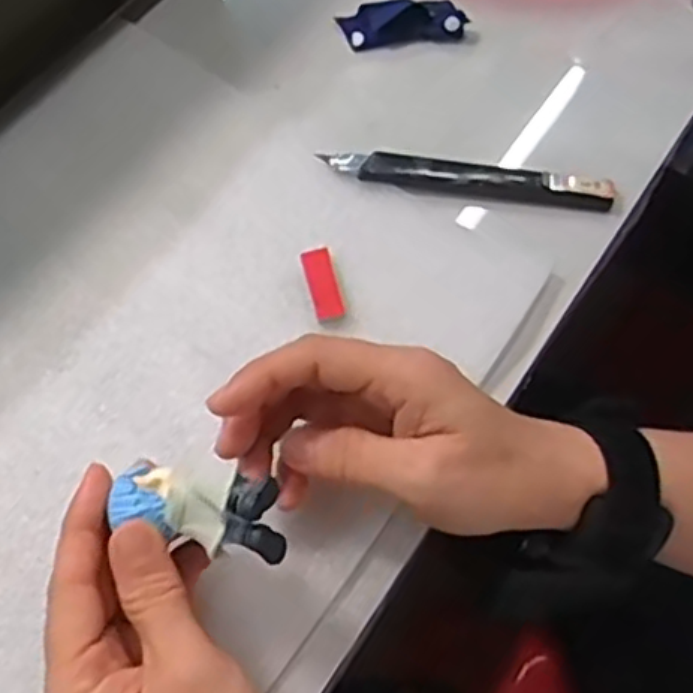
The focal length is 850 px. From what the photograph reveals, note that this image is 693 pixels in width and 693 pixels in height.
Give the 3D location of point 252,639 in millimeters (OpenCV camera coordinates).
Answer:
(-35, 107, 320)

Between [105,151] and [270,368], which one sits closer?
[270,368]

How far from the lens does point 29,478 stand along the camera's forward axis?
1.132 feet

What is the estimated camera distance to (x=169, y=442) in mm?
354

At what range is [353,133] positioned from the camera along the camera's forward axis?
42.3 cm

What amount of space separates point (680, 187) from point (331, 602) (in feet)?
1.341

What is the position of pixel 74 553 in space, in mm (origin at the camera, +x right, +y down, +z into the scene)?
(-89, 67, 280)

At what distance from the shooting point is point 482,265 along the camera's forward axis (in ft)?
1.287

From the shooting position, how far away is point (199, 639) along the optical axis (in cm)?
27.2

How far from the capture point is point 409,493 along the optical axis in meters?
0.295

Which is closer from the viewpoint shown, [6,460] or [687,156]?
[6,460]

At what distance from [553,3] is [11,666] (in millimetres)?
417

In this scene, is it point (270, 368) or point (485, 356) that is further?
point (485, 356)

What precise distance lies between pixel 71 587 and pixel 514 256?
0.777 ft

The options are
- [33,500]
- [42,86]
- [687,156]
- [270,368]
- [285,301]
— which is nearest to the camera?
[270,368]

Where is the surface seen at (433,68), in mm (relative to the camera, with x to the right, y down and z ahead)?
(46, -148, 445)

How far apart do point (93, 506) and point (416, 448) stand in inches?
4.37

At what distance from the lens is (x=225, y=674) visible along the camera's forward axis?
0.270m

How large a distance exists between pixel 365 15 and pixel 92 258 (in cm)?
19.5

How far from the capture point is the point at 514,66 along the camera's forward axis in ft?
1.456

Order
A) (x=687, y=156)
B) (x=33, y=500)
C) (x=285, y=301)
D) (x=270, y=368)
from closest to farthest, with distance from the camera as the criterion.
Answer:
(x=270, y=368)
(x=33, y=500)
(x=285, y=301)
(x=687, y=156)

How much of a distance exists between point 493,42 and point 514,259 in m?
0.136

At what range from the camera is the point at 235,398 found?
0.297 meters
